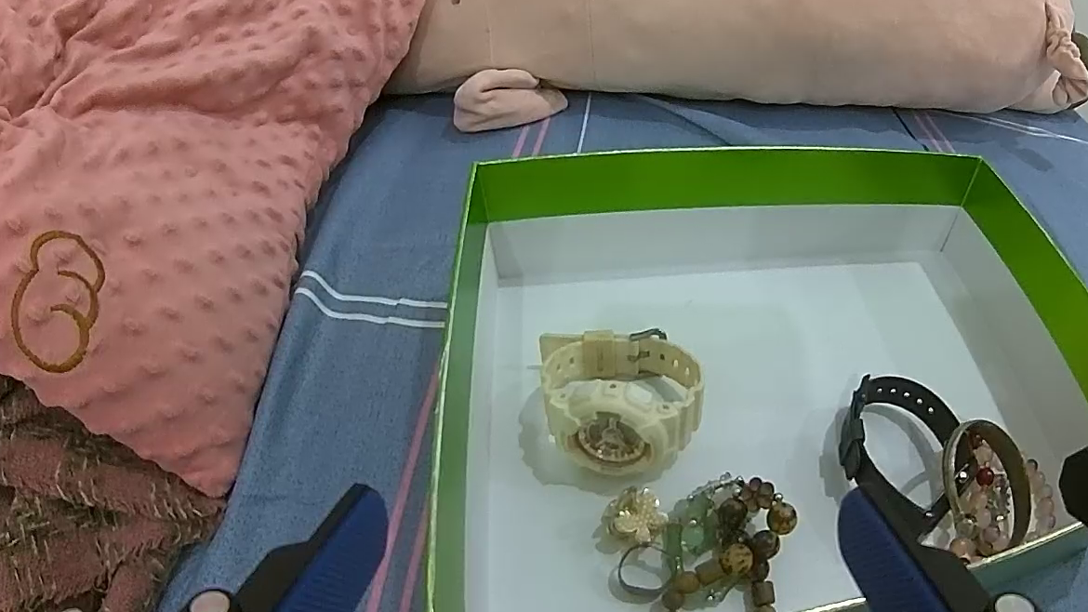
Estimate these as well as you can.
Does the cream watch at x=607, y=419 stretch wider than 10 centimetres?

No.

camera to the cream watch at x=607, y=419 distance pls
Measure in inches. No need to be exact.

About 8 inches from the camera.

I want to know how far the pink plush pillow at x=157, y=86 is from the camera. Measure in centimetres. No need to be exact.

The camera is 23 centimetres from the pink plush pillow at x=157, y=86.

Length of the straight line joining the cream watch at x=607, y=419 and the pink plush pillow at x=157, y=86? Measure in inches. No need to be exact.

It comes to 12 inches.

